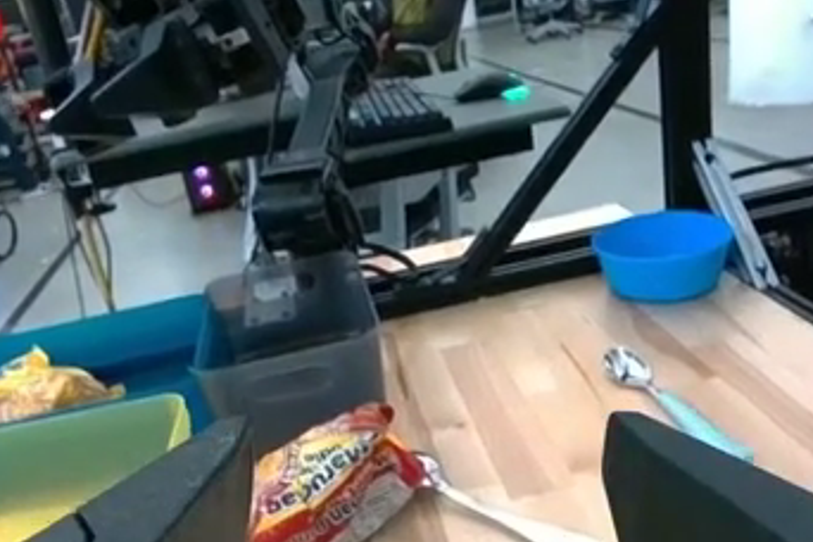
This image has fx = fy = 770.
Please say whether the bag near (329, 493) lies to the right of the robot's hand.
No

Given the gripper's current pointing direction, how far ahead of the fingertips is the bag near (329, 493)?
26.9 centimetres.

